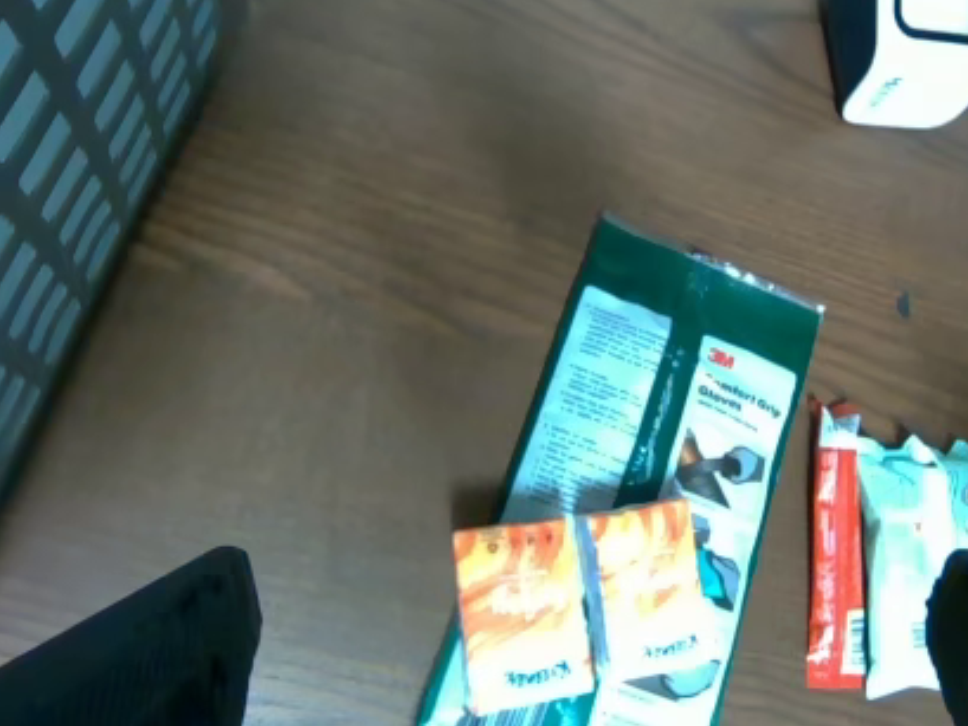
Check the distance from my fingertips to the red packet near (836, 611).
13.8 inches.
